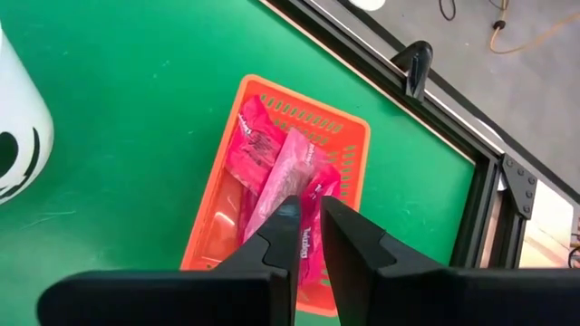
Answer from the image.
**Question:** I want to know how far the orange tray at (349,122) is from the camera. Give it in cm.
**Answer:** 25.2 centimetres

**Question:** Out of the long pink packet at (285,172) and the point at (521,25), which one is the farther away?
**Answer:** the point at (521,25)

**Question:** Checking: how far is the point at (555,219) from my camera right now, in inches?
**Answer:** 15.4 inches

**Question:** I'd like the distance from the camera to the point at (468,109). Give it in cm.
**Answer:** 169.6 centimetres

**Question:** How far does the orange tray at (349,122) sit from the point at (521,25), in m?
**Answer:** 2.661 metres

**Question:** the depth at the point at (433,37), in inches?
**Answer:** 68.6 inches

